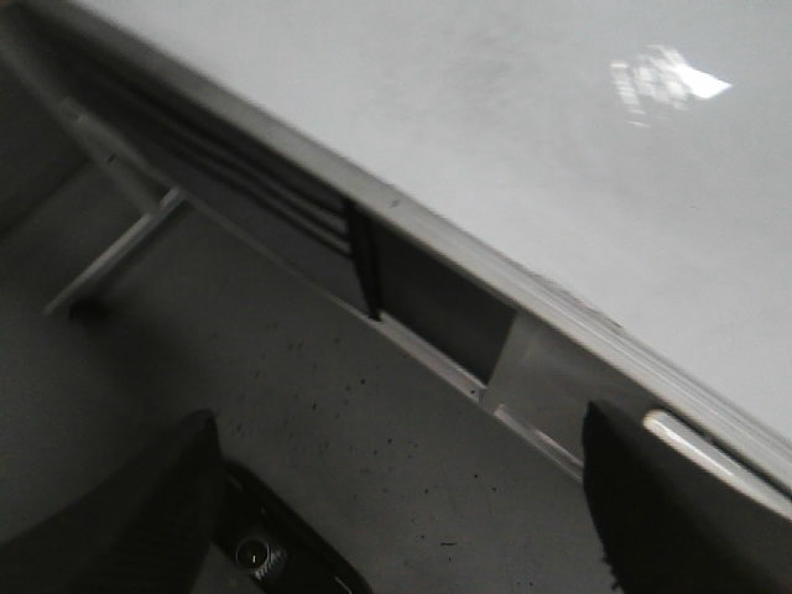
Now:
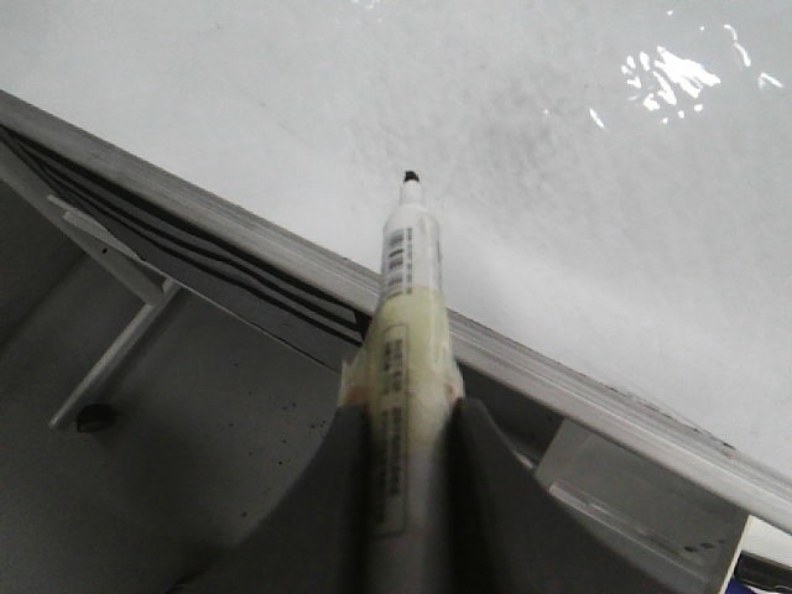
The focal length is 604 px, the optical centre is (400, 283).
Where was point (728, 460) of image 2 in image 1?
[615, 336]
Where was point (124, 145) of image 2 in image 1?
[162, 46]
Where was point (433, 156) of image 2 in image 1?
[419, 79]
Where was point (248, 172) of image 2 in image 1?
[267, 79]
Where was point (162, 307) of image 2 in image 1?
[160, 220]
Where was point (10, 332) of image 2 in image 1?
[9, 228]
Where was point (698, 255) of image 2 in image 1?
[606, 174]
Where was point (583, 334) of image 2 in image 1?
[518, 233]
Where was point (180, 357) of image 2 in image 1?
[172, 269]
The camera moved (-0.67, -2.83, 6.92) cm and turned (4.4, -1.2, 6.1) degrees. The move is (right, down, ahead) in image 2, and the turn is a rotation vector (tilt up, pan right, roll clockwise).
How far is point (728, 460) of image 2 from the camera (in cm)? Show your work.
In image 1: (615, 336)
Lens distortion: small
Corrected for the turn = (615, 336) rotated by (-4.4, 1.2, -6.1) degrees = (638, 359)
Shift in y = 359 - 460 = -101 px
Pixels from centre = 359 - 283 = 76 px
Depth = (focal length * move down - pixels from centre * move ahead) / shift = (604 * (-2.83) - 76 * 6.92) / (-101) = (-1709.32 - 525.92) / (-101) = -2235.24 / (-101) = 22.1 cm
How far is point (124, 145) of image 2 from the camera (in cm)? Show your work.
In image 1: (162, 46)
Lens distortion: small
Corrected for the turn = (162, 46) rotated by (-4.4, 1.2, -6.1) degrees = (162, 124)
Shift in x = 162 - 124 = 38 px
Pixels from centre = 162 - 400 = -238 px
Depth = (focal length * move right - pixels from centre * move ahead) / shift = (604 * (-0.67) - (-238) * 6.92) / 38 = (-404.68 - (-1646.96)) / 38 = 1242.28 / 38 = 32.7 cm
